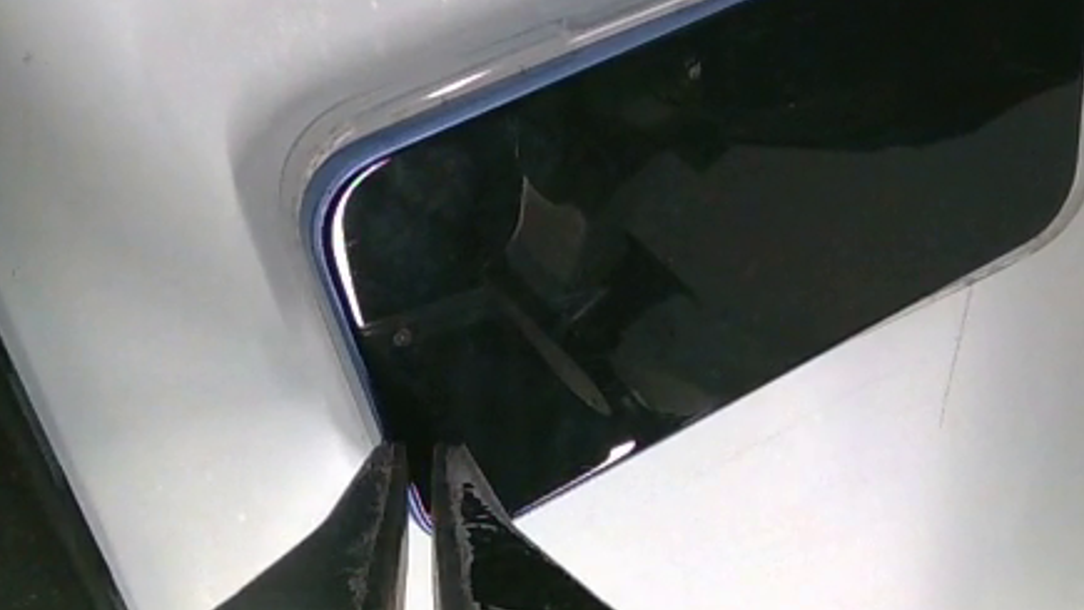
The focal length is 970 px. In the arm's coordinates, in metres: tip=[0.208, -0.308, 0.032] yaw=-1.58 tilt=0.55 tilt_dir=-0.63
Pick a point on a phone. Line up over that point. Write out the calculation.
Phone: at (584, 245)
Where the gripper would land: (388, 430)
Error right in the image ≈ 0.033 m
Error up in the image ≈ 0.027 m
Image right, in the arm's axes = (cos(yaw), sin(yaw)) = (cos(-1.58), sin(-1.58)) = (-0.009, -1.000)
Image up, in the arm's axes = (-sin(yaw), cos(yaw)) = (1.000, -0.009)
Move = error right × image right + error up × image up = 0.033 × (-0.009, -1.000) + 0.027 × (1.000, -0.009) = (0.027, -0.033) m
New position = tip + move = (0.208, -0.308) + (0.027, -0.033) = (0.235, -0.341) m
Distance to move = √(0.027² + (-0.033)²) = 0.043 m
Already lined up (within 0.02 m)? 0.043 ≥ 0.02, so no
